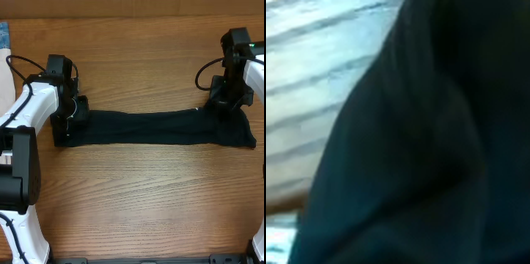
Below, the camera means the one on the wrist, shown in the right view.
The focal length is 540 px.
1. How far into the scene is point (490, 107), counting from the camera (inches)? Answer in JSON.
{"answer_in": 4.8}
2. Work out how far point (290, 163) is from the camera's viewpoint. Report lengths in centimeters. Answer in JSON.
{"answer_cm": 15.6}
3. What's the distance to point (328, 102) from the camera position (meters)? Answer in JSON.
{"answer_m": 0.149}
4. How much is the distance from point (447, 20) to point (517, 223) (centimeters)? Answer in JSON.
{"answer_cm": 4.9}
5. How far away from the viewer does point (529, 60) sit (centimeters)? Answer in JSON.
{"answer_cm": 12.0}
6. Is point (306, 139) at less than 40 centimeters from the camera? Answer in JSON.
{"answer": true}
